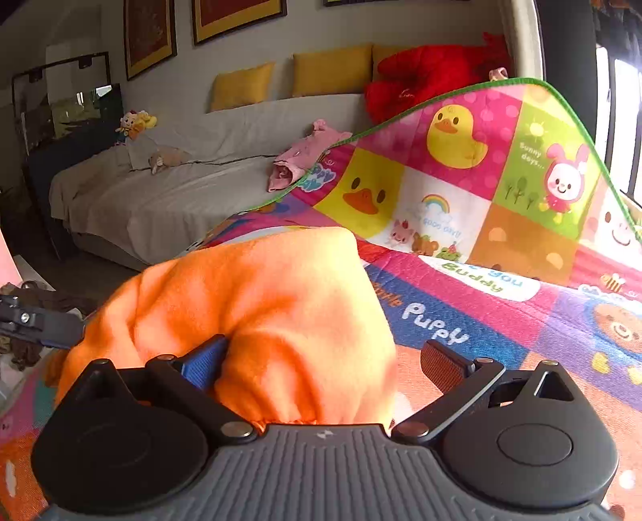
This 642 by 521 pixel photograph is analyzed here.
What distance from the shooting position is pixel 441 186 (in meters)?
0.50

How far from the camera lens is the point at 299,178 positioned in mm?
834

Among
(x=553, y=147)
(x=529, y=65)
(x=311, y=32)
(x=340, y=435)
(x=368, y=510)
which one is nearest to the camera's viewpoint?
(x=368, y=510)

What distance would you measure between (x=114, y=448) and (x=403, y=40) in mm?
1472

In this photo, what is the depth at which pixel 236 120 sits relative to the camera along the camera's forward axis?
4.428 ft

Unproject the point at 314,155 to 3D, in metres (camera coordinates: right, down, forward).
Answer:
(-0.030, -0.370, 0.908)

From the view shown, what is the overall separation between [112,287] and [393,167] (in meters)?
1.39

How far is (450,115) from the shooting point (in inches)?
17.93

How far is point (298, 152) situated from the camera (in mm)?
953

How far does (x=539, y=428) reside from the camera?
0.159 ft

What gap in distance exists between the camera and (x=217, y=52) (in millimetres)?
1362

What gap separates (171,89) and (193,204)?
142.6 cm

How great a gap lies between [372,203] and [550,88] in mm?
455

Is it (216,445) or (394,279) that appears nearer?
(216,445)

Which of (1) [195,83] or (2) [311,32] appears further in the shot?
(1) [195,83]

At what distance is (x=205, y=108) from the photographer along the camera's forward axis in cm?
157.5

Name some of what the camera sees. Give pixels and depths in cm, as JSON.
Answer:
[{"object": "sofa", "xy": [180, 188], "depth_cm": 103.5}, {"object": "crumpled pink garment", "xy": [305, 154], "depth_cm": 92.5}]

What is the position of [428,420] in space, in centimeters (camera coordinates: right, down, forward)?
(2.4, 3.5, 6.0)
